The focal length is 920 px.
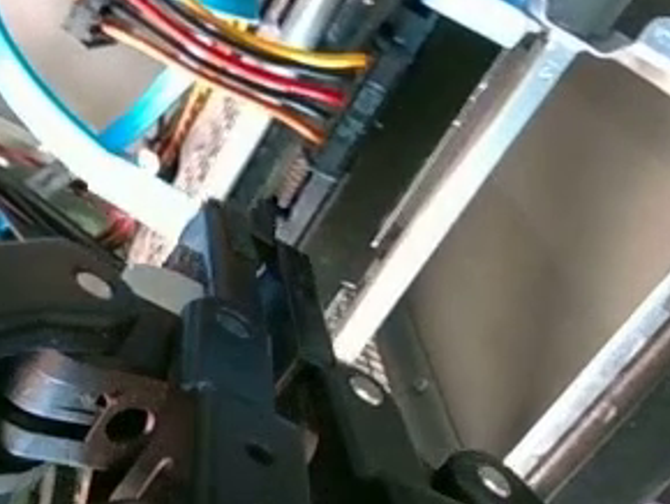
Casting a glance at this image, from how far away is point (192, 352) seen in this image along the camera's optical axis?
10.8cm

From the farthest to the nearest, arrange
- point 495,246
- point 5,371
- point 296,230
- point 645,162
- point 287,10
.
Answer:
1. point 495,246
2. point 645,162
3. point 287,10
4. point 296,230
5. point 5,371

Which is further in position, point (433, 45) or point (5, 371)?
point (433, 45)

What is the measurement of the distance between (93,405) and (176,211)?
67mm

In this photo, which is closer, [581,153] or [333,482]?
[333,482]

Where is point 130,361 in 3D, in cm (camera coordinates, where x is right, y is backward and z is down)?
(-2.5, -11.0, 1.3)

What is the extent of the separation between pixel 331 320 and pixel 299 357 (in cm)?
6.2

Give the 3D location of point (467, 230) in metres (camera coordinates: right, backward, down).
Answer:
(0.042, -0.312, -0.007)

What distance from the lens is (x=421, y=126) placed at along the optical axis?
17.2cm

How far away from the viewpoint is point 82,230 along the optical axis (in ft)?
0.872

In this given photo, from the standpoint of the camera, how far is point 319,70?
0.518 feet

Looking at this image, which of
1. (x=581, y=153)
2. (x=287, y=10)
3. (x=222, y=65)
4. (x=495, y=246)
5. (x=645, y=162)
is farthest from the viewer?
(x=495, y=246)

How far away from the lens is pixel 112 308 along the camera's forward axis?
0.359ft

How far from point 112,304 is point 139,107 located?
0.160m

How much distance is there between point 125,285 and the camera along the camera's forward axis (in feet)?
0.379

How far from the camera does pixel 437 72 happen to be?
0.553 feet

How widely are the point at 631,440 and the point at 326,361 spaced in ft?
0.268

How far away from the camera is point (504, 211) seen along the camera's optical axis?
0.295 meters

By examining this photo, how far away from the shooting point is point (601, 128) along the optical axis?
262 mm

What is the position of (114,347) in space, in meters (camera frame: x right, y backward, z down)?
(-0.027, -0.109, 0.012)

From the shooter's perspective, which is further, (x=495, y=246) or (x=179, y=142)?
(x=495, y=246)

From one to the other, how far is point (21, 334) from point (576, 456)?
0.409 feet

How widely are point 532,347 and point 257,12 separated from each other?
11.1 centimetres
